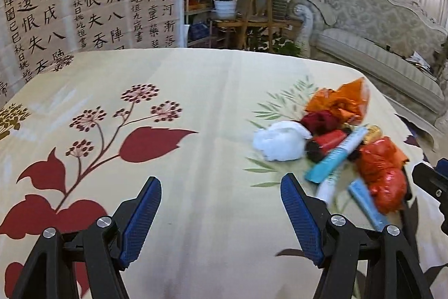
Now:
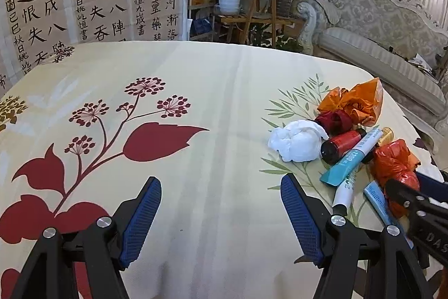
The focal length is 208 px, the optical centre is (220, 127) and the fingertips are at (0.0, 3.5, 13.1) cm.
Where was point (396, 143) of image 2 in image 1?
[381, 140]
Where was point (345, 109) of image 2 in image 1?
[332, 109]
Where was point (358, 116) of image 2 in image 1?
[343, 116]
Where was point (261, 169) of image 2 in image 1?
[245, 168]
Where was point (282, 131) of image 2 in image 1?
[265, 131]
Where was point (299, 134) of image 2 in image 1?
[281, 135]
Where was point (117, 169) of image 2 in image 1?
[114, 169]
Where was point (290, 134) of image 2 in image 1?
[273, 135]
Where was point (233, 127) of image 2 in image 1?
[220, 130]
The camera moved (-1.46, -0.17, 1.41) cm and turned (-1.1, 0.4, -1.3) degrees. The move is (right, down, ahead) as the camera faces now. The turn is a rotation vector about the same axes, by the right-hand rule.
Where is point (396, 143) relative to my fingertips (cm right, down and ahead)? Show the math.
Same point in image 1: (381, 140)
Lens distortion: too large to triangulate
Depth by eye ≈ 15.9 cm
Right of the camera ≈ 18.5 cm
Down from the camera ≈ 1.7 cm
From the fingertips = (right, down, depth) - fingertips = (18.5, 1.7, 15.9) - (0.0, 3.5, 13.1) = (18.5, -1.8, 2.8) cm
Is that point where the fingertips would close? no
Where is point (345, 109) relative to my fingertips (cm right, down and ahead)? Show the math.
Same point in image 1: (332, 109)
Lens distortion: too large to triangulate
Depth by eye ≈ 21.9 cm
Right of the camera ≈ 15.3 cm
Down from the camera ≈ -2.1 cm
From the fingertips = (right, down, depth) - fingertips = (15.3, -2.1, 21.9) - (0.0, 3.5, 13.1) = (15.3, -5.6, 8.8) cm
Is that point where the fingertips would close? no
